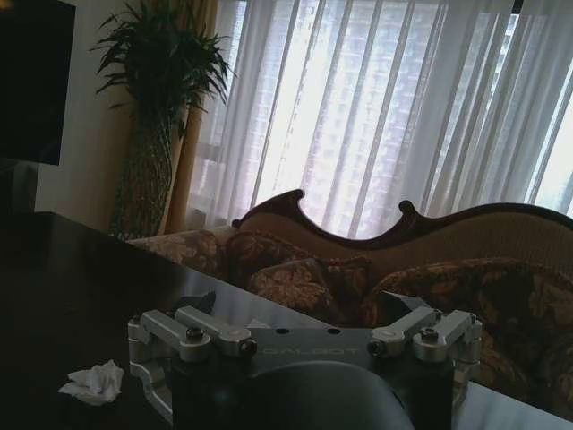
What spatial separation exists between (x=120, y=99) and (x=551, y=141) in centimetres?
285.0

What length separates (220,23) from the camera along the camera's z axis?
260.8 cm

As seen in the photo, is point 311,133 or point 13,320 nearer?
point 13,320

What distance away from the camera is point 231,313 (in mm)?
509

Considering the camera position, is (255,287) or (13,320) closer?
(13,320)

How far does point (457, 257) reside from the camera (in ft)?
4.88

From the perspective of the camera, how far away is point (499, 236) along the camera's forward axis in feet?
4.72

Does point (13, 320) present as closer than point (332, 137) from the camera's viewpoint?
Yes

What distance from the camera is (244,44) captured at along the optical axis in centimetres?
253.9

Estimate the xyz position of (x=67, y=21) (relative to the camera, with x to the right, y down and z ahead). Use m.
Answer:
(-1.223, -1.111, 1.976)

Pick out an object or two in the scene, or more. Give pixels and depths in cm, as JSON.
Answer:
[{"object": "scrap", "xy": [92, 383], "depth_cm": 29.5}]

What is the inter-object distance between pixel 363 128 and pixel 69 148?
79.35 inches

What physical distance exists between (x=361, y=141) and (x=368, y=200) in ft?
1.26

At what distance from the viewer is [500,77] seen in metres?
1.96

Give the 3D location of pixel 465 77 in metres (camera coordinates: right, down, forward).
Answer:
(1.060, -0.811, 2.021)

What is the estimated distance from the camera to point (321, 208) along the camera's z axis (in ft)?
7.84

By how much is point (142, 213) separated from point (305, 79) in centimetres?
139.6

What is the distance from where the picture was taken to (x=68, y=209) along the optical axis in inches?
100.39
